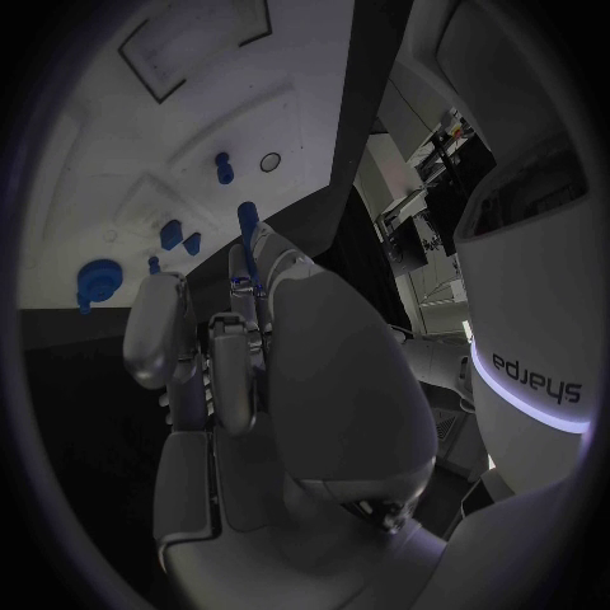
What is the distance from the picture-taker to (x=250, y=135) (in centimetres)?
11.1

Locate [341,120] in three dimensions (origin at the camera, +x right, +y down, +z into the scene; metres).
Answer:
(0.044, -0.161, 0.142)

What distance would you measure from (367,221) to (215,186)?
4.747 feet

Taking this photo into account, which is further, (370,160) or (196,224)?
(370,160)

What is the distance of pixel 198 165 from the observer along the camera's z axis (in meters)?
0.110

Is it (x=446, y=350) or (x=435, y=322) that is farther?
(x=435, y=322)

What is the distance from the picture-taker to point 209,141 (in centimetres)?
9.6

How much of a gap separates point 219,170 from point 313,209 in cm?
22.2

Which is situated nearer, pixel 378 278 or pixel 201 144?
pixel 201 144

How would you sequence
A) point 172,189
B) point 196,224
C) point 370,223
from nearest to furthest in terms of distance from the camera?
point 172,189
point 196,224
point 370,223

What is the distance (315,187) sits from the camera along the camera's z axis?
9.63 inches

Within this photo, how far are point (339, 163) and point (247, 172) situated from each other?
14.4 centimetres

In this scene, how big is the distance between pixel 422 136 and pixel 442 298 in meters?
3.408

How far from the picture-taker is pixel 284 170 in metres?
0.173

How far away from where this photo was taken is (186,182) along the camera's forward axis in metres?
0.116

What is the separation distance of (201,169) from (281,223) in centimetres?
18.8

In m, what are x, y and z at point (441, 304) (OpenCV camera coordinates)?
(3.113, 0.004, 3.025)

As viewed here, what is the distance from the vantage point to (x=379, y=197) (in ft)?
4.023

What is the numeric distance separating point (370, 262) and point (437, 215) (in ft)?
2.051

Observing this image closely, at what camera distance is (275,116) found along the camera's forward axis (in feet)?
0.347

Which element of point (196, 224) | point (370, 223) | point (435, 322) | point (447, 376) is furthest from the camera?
point (435, 322)

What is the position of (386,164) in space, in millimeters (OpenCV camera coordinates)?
(693, -897, 1096)

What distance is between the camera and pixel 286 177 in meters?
0.186
